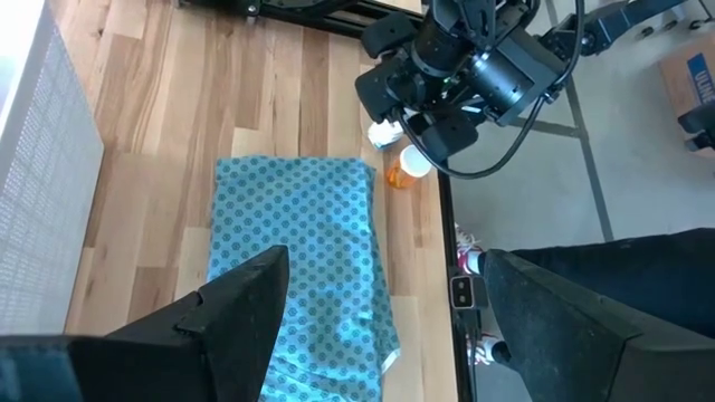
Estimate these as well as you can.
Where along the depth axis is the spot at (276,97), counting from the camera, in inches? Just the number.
20.9
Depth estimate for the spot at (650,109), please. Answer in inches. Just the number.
101.0
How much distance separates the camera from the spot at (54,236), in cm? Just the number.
30.9
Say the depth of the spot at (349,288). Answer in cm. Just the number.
43.5
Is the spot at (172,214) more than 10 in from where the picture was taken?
yes
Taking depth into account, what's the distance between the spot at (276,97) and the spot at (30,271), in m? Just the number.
0.355
